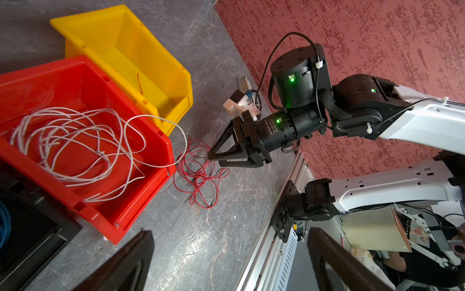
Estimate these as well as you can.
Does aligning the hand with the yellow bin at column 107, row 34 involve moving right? no
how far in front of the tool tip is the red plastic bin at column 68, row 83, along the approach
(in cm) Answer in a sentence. Along where the gripper points, the separation between its tips and the red plastic bin at column 68, row 83 is 14.9 cm.
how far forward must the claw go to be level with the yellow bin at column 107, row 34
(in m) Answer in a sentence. Along where the gripper points, the separation between its tips and the yellow bin at column 107, row 34 is 0.250 m.
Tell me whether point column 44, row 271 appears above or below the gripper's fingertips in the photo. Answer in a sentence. Point column 44, row 271 appears below the gripper's fingertips in the photo.
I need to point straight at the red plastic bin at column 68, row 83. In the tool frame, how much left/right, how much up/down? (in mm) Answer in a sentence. The alignment correction needed for the red plastic bin at column 68, row 83 in the gripper frame is 199 mm left and 60 mm up.
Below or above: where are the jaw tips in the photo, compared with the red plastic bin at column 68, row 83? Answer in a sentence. In the photo, the jaw tips are below the red plastic bin at column 68, row 83.
